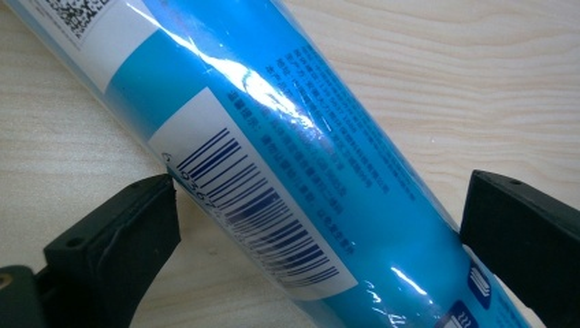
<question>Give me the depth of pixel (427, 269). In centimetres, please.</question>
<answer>8.2 centimetres from the camera.</answer>
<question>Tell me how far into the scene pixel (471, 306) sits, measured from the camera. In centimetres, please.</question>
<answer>Somewhere near 7.4 centimetres.</answer>
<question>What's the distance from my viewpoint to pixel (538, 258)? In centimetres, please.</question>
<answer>I'd estimate 6.7 centimetres.</answer>
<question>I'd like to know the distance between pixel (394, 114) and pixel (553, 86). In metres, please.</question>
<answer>About 0.156 metres apart.</answer>
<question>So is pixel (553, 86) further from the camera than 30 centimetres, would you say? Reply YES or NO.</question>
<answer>NO</answer>
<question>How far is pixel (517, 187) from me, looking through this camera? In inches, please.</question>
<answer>About 3.0 inches.</answer>
